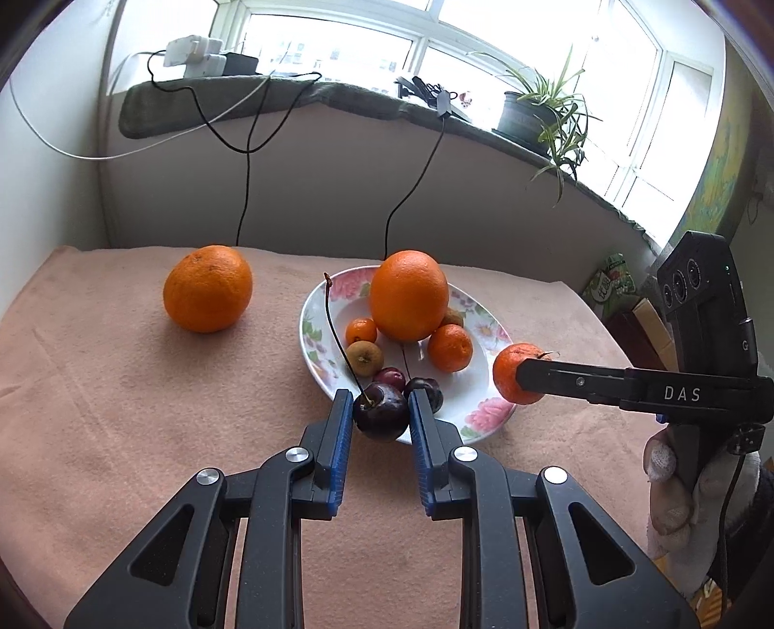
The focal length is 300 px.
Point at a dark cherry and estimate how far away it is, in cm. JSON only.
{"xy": [381, 411], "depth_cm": 11.4}
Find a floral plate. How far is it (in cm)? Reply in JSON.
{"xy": [484, 416], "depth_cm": 18.7}
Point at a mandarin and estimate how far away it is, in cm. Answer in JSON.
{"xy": [505, 374], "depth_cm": 16.5}
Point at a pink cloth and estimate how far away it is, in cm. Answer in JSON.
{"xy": [145, 411], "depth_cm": 14.3}
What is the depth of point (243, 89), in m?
0.268
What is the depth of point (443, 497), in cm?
6.7
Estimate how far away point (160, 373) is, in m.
0.166
